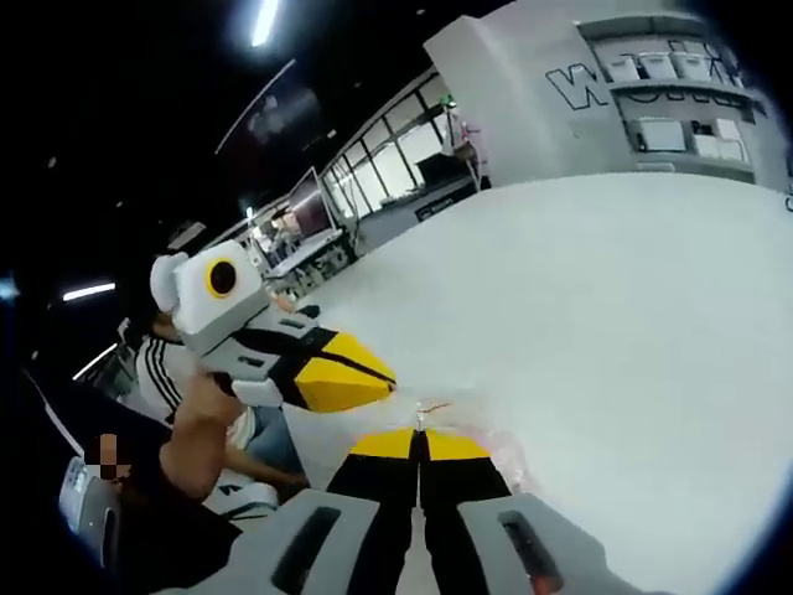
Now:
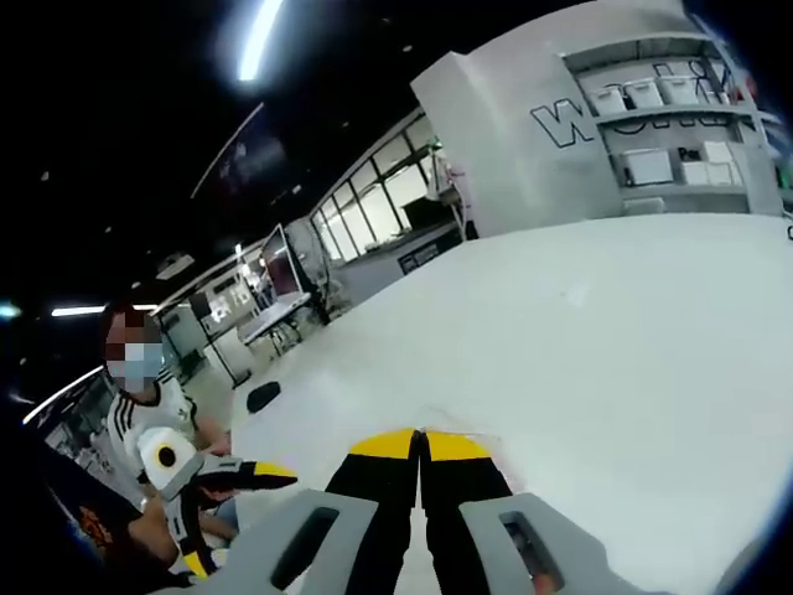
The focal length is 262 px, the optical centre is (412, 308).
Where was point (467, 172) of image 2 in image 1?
[483, 129]
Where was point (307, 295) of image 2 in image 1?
[339, 232]
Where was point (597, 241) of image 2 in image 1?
[609, 188]
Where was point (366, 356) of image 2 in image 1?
[405, 274]
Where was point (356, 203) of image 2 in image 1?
[368, 162]
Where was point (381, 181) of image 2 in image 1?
[393, 140]
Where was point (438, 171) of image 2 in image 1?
[453, 128]
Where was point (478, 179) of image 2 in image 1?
[494, 135]
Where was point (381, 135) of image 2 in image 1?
[393, 95]
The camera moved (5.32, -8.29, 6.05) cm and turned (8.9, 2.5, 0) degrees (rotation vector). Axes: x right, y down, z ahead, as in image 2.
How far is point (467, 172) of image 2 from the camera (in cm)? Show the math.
In image 1: (483, 129)
Lens distortion: too large to triangulate
Depth by eye ~ 250.7 cm
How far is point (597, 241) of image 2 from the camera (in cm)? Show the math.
In image 1: (609, 188)
Lens distortion: too large to triangulate
Depth by eye ~ 56.9 cm
